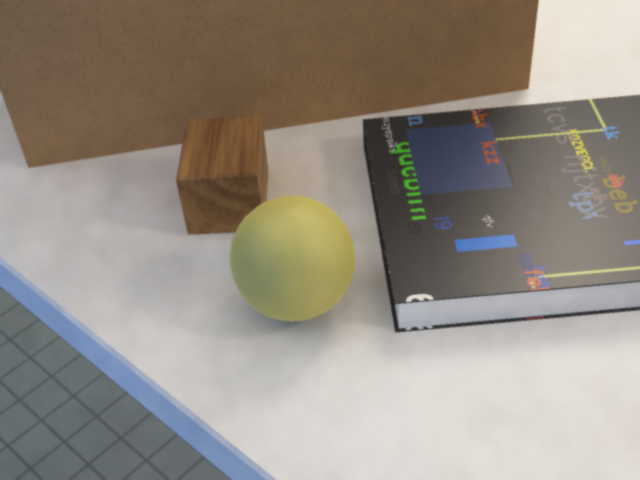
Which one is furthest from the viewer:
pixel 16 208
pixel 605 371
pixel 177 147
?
pixel 177 147

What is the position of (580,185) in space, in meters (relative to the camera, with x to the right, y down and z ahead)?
(0.129, -0.027, 0.443)

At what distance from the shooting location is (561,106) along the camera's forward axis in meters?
0.49

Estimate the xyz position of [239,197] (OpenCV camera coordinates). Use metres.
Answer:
(-0.040, -0.021, 0.446)

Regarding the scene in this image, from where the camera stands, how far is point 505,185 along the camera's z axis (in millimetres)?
447

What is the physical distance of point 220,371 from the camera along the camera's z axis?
0.40 meters

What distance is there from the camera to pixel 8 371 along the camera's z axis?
1408mm

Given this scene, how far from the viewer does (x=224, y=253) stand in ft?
1.48

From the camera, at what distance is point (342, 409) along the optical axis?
0.38 metres

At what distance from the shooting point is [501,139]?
0.47 metres

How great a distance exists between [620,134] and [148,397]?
10.87 inches

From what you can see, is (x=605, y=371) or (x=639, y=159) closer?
(x=605, y=371)

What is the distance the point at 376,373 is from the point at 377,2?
0.688ft

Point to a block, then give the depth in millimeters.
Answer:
[221, 173], 438 millimeters

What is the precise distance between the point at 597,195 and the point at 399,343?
126 millimetres

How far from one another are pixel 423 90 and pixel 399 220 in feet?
0.41

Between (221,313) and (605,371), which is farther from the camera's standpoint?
(221,313)

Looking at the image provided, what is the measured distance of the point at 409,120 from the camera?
492 millimetres
